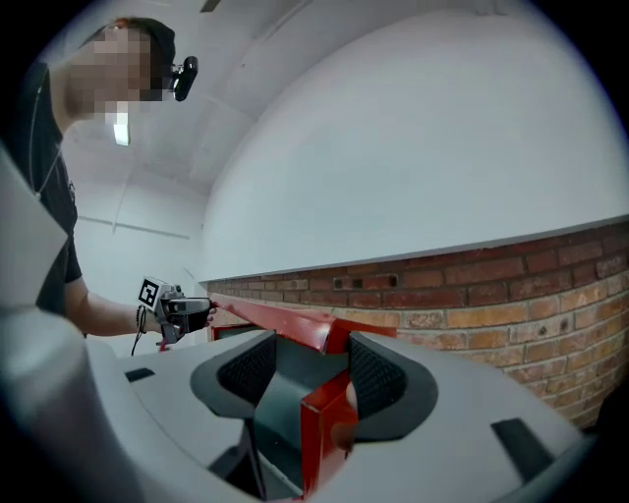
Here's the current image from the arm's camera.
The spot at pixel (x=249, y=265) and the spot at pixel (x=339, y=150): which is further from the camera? It's the spot at pixel (x=249, y=265).
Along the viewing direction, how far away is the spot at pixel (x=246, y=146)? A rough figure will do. 125 cm or so.
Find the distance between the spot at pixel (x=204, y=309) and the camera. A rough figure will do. The camera is 27 cm from the spot at pixel (x=204, y=309).
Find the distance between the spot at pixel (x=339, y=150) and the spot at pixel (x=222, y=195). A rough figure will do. roughly 156 cm
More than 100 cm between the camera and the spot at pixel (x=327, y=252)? no
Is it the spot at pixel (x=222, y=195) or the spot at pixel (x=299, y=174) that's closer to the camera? The spot at pixel (x=299, y=174) is nearer.
